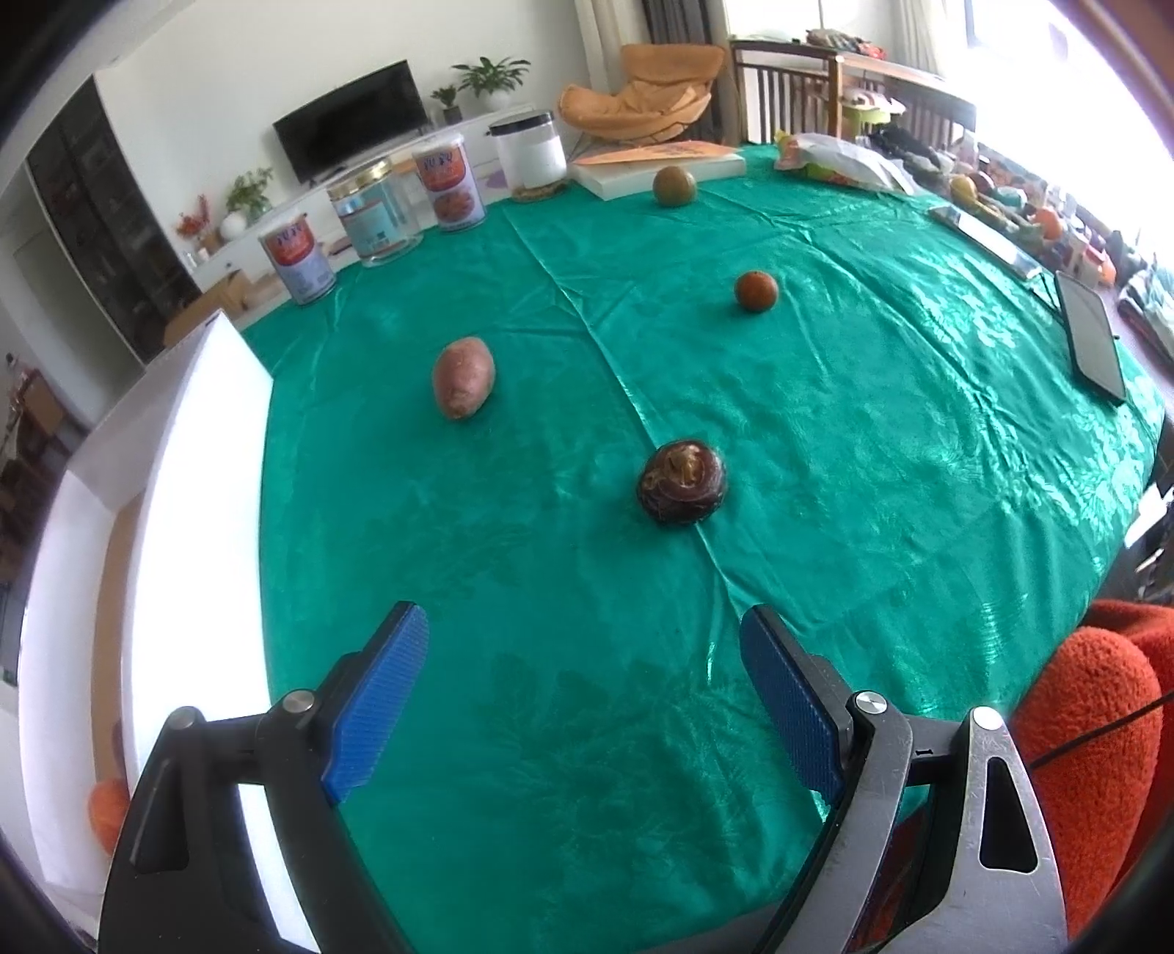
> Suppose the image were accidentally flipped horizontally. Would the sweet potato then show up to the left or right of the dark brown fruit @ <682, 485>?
right
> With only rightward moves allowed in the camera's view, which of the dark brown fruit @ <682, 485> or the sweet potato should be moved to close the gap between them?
the sweet potato
